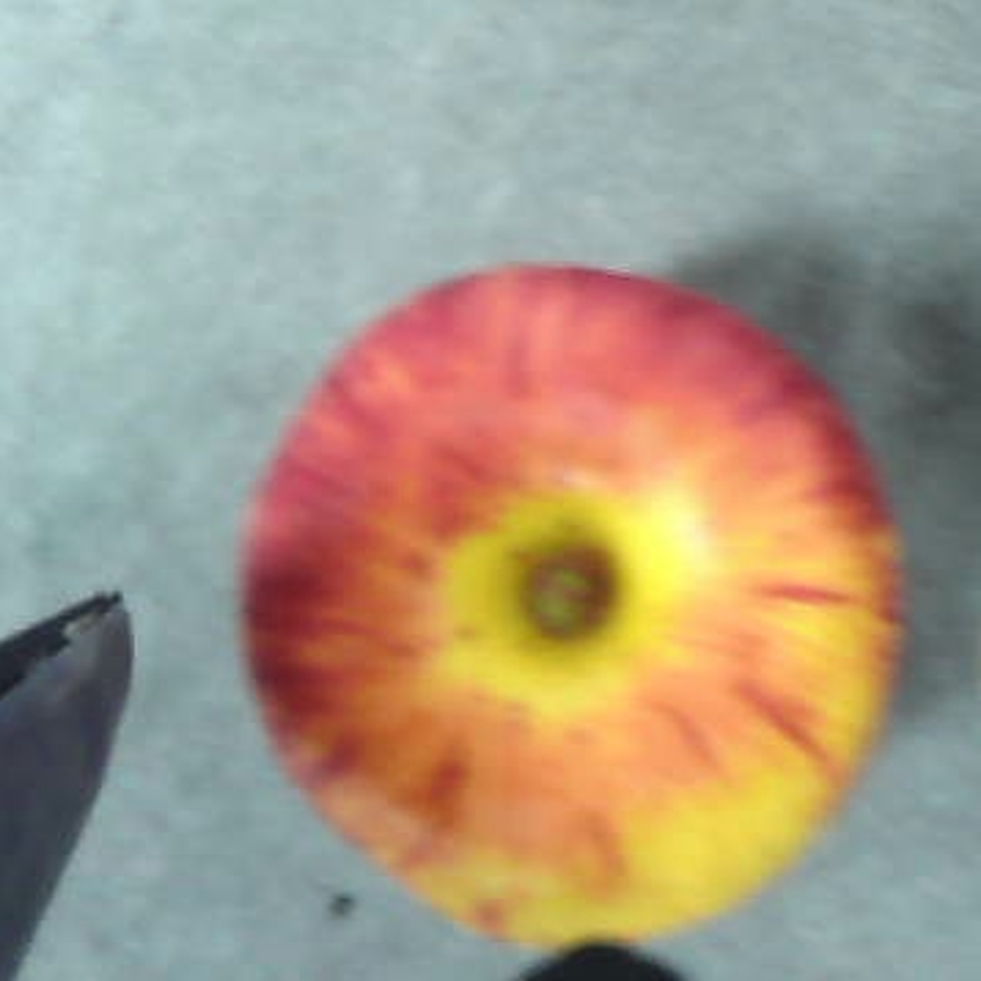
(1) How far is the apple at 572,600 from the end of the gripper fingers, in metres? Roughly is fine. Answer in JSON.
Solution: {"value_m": 0.02}
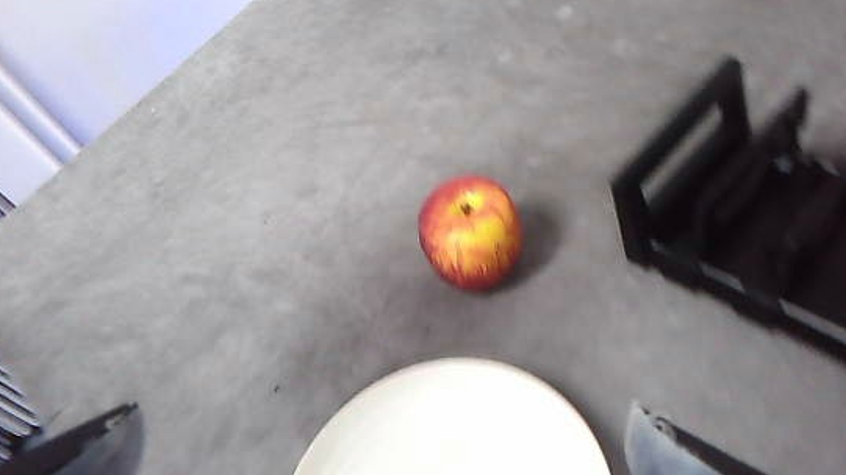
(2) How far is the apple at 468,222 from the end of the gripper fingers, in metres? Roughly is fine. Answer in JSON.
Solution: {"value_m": 0.34}
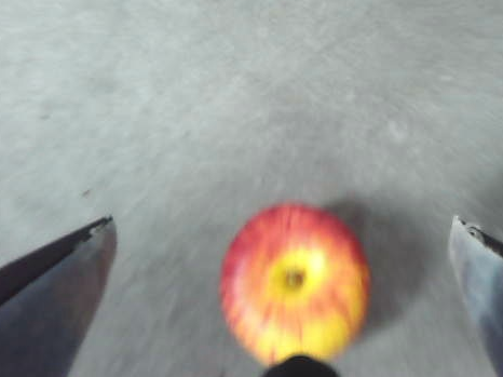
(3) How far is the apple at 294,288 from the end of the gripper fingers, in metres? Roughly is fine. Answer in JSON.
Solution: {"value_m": 0.08}
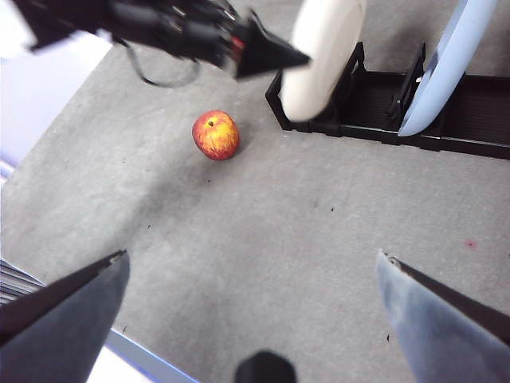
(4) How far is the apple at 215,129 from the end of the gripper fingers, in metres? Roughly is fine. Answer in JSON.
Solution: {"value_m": 0.43}
